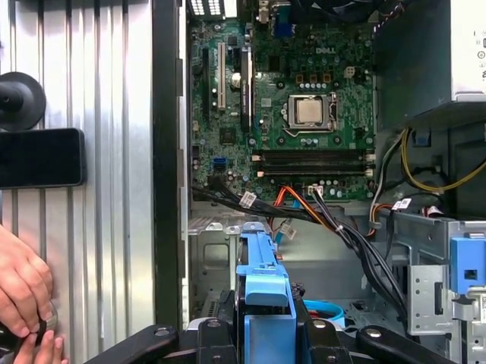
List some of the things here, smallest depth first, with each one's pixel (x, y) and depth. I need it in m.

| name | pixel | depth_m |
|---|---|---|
| silver CPU processor | [314, 113] | 0.397 |
| green computer motherboard | [270, 111] | 0.401 |
| black smartphone | [48, 158] | 0.406 |
| black round stand | [23, 101] | 0.409 |

